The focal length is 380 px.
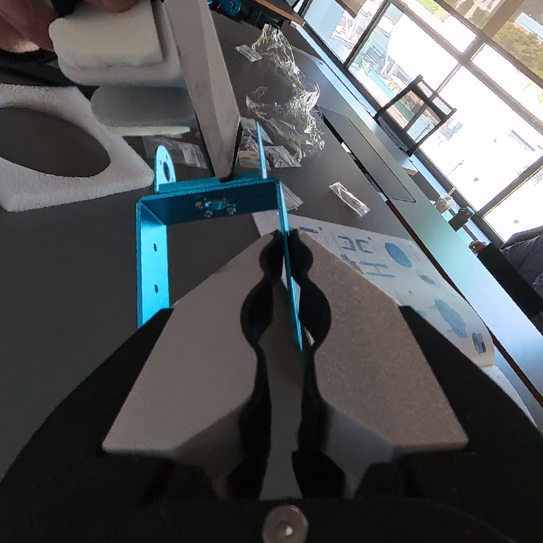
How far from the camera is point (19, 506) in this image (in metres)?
0.060

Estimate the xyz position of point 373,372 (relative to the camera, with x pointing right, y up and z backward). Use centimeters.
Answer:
(2.2, -2.1, -7.7)

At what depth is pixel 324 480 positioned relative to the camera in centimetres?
24.3

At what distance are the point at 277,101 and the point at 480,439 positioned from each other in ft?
2.147

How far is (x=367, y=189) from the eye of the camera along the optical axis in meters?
0.594

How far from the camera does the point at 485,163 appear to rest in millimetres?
3340

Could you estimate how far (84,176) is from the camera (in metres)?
0.309

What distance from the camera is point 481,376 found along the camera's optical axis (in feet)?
0.245

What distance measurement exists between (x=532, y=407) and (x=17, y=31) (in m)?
0.560

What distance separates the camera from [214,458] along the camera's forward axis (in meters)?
0.070

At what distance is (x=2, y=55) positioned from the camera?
0.186m

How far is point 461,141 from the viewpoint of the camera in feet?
11.501

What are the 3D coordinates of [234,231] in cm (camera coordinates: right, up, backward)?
(-3.2, 3.8, -36.0)

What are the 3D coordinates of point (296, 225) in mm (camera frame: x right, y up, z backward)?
(31, 52, -419)

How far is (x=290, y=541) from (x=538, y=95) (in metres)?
3.992
